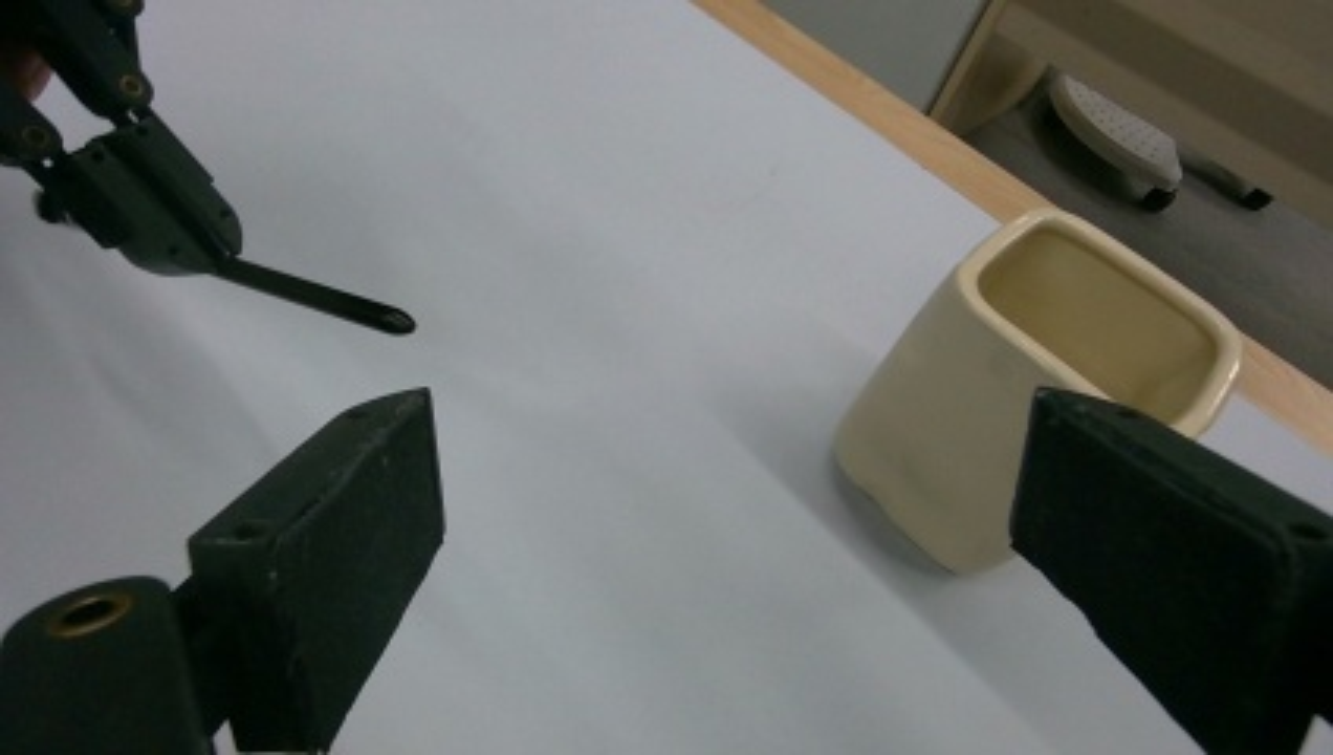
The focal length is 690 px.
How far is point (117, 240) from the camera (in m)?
0.181
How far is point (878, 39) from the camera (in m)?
1.434
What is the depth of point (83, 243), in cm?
28.0
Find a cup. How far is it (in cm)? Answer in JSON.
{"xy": [1057, 313], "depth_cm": 25.9}
